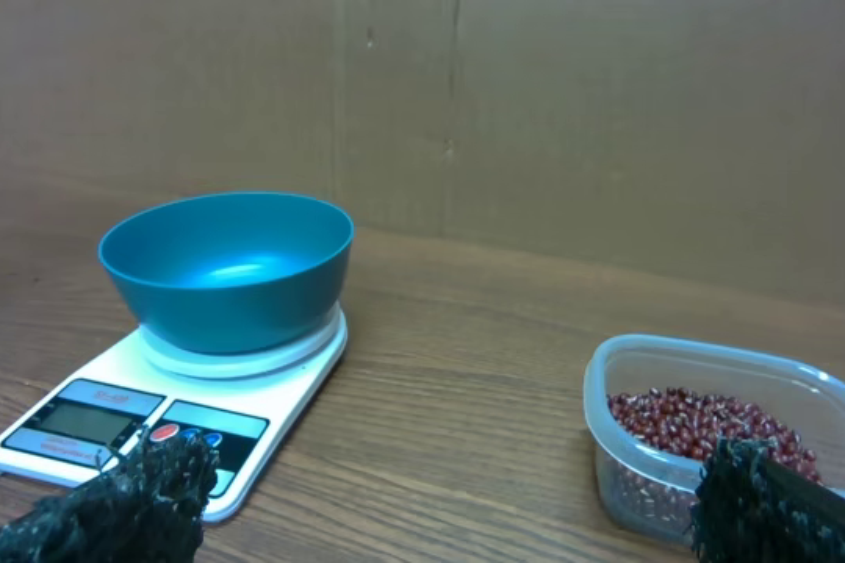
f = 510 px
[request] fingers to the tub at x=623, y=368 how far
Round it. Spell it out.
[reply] twenty-six centimetres
